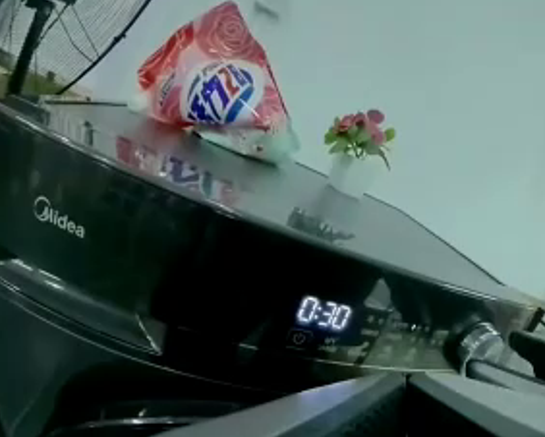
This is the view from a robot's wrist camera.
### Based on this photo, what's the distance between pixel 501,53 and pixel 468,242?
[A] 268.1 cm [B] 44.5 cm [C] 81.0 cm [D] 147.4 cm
C

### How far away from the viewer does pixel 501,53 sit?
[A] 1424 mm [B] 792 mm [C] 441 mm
B

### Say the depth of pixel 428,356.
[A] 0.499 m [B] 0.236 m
B

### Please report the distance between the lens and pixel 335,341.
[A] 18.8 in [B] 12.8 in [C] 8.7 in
C

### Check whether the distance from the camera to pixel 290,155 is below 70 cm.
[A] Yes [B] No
A

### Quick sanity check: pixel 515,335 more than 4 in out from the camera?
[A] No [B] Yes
B

